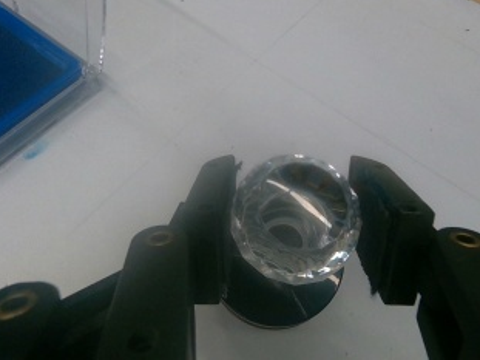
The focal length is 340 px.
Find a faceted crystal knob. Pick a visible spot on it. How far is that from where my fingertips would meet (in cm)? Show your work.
Where the fingertips would meet: pixel (291, 194), depth ~ 11.2 cm
Faceted crystal knob: pixel (295, 215), depth ~ 9.0 cm
Ahead = object depth - fingertip depth = 9.0 - 11.2 = -2.2 cm
Right of the fingertips ~ -0.1 cm
Down from the fingertips ~ 0.4 cm
Distance = sqrt(ahead**2 + right**2 + down**2) = sqrt((-2.2)**2 + (-0.1)**2 + 0.4**2) = 2.2 cm
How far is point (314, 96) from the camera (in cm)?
19.3
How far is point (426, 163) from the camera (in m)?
0.180
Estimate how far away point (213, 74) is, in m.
0.193
